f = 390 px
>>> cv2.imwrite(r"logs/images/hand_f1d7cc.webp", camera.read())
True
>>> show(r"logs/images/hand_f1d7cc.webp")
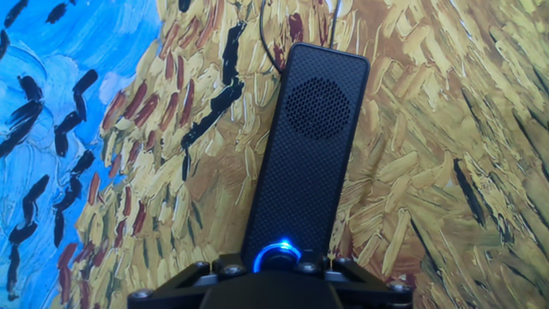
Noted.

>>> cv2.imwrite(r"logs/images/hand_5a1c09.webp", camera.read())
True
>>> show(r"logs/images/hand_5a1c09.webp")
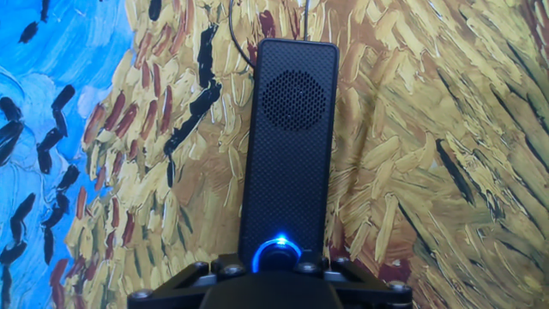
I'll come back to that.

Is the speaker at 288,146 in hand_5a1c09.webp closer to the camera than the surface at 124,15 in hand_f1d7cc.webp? Yes.
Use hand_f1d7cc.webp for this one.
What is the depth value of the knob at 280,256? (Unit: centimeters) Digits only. 25.6
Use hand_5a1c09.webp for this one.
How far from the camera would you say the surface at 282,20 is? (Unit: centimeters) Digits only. 32.8
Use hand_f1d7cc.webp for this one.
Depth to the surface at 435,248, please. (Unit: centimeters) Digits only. 32.9
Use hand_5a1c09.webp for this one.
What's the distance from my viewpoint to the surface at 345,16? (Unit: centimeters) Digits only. 33.3
